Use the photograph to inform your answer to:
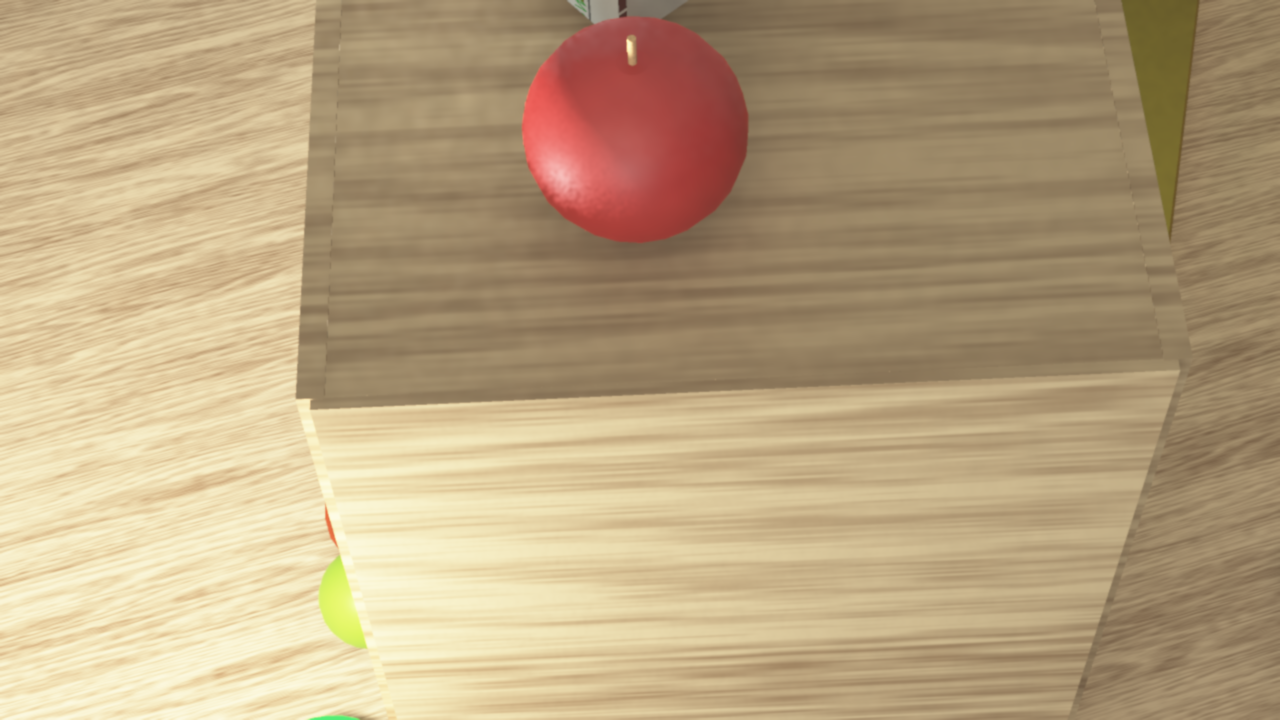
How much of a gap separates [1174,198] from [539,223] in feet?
3.178

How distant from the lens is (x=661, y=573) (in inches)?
29.57

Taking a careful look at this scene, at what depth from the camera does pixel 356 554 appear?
2.401 ft

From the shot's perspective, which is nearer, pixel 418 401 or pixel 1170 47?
pixel 418 401

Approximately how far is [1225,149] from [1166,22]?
11.2 cm

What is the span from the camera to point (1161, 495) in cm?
145.8

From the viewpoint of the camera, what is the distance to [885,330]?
667 millimetres

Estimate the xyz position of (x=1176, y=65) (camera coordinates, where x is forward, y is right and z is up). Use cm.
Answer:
(163.3, 38.4, 21.1)

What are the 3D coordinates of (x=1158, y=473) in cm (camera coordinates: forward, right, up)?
(146.7, 33.3, -7.3)

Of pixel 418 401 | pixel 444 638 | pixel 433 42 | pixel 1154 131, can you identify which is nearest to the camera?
pixel 418 401

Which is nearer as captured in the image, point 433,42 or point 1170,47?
point 433,42

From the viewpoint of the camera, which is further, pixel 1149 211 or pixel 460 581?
pixel 460 581

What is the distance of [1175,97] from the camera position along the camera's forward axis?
1.618 meters

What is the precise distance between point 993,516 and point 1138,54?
3.226ft

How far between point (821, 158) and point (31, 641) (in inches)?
34.47

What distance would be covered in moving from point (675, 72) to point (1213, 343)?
0.953m

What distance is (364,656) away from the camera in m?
1.411

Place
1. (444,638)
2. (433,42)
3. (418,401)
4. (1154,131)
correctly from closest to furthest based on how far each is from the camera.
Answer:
(418,401) < (433,42) < (444,638) < (1154,131)

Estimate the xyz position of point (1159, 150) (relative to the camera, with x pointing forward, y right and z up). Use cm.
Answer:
(159.3, 36.3, 14.6)

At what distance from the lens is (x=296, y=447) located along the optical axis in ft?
4.902

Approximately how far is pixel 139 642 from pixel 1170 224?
739 millimetres

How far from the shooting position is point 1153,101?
5.303 feet

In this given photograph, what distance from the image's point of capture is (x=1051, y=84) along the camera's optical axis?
28.15 inches
